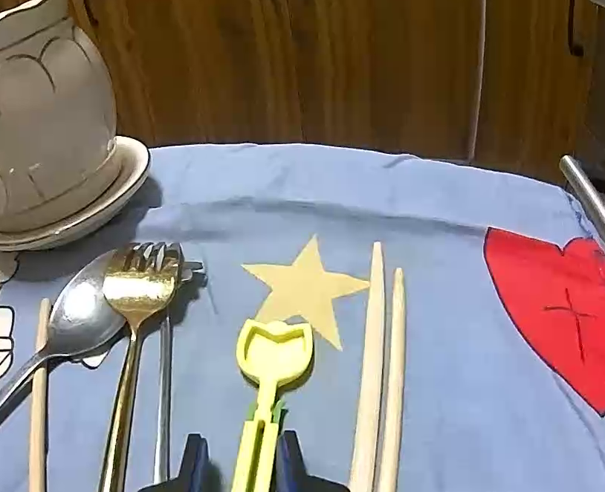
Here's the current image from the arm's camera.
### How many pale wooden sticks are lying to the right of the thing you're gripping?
There are two pale wooden sticks to the right of it.

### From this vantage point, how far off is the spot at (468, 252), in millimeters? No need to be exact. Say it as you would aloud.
one hundred seventy-eight millimetres

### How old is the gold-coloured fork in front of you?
Can't tell from the photo.

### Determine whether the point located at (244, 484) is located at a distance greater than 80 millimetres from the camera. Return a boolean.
true

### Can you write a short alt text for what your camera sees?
A gripper holds a yellow tulip-shaped item over a blue cloth with cutlery and wooden sticks on it.

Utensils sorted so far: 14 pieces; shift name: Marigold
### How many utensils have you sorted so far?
14 pieces

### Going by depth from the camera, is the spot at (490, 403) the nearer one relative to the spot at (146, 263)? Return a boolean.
true

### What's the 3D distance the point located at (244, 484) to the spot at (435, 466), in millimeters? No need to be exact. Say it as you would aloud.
fifty-four millimetres

